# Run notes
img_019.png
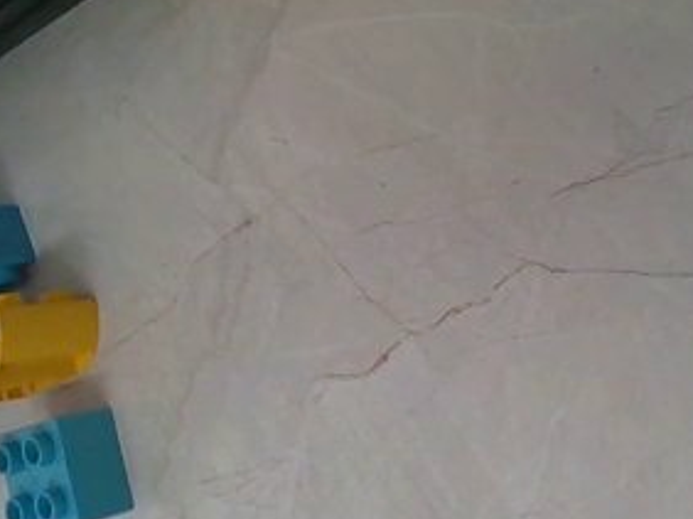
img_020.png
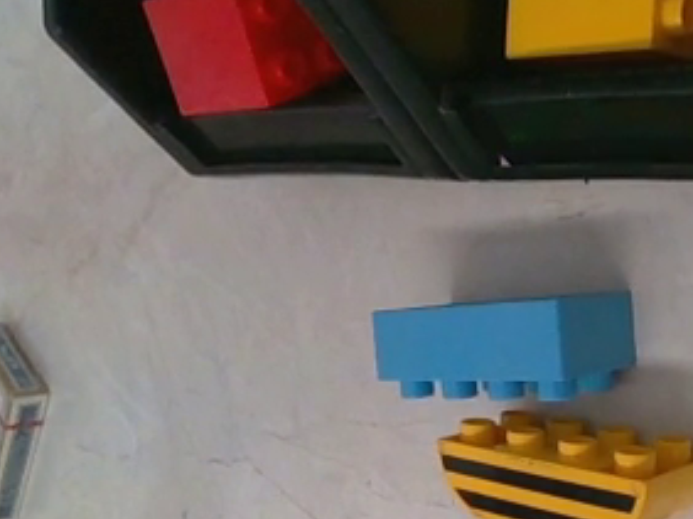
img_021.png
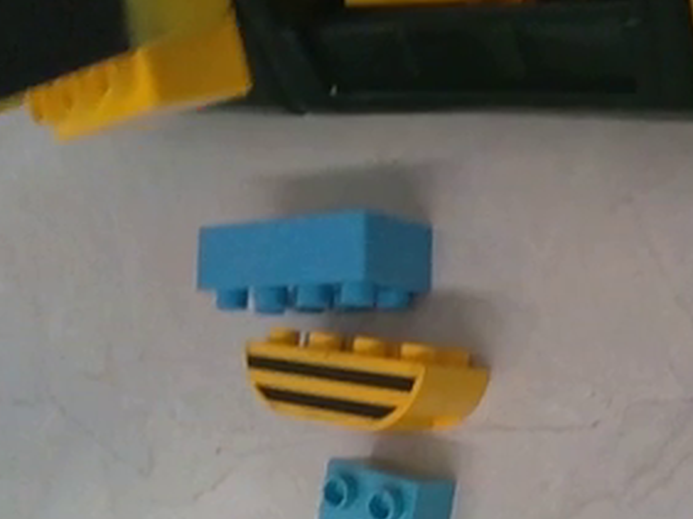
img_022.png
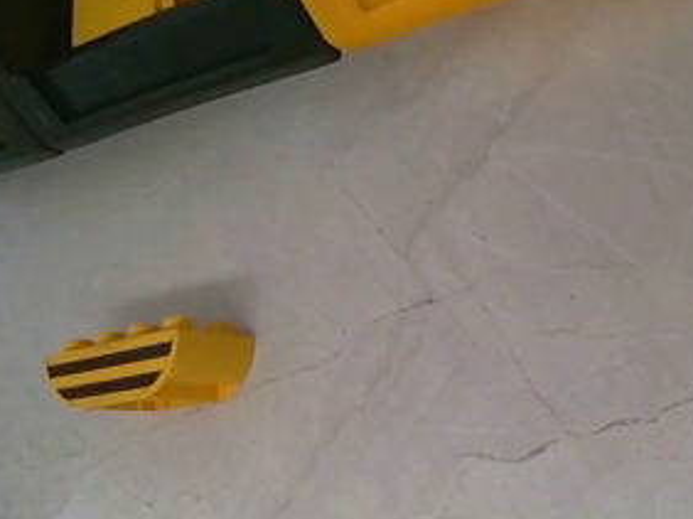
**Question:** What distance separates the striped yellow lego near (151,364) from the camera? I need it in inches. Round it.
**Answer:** 12

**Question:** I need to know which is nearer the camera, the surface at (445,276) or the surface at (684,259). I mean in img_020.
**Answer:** surface at (684,259)

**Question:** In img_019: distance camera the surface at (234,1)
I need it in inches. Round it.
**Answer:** 10

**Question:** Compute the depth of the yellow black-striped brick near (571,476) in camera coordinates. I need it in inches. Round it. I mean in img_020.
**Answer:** 8

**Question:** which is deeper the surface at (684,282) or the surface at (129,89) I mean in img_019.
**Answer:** surface at (129,89)

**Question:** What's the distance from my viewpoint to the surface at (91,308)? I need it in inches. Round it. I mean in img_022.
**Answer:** 14

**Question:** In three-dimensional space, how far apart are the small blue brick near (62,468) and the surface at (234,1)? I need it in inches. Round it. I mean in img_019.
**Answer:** 5

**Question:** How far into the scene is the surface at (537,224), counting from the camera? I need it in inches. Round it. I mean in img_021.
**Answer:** 10

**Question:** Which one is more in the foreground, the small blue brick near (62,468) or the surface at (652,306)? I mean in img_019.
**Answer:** surface at (652,306)

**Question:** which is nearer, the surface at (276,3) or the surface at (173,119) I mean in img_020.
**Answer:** surface at (276,3)

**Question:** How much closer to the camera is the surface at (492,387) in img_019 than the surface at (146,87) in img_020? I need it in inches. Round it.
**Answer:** 4

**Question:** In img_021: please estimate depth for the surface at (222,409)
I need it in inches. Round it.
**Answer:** 13

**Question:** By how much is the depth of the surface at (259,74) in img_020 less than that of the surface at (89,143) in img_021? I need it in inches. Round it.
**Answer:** 5

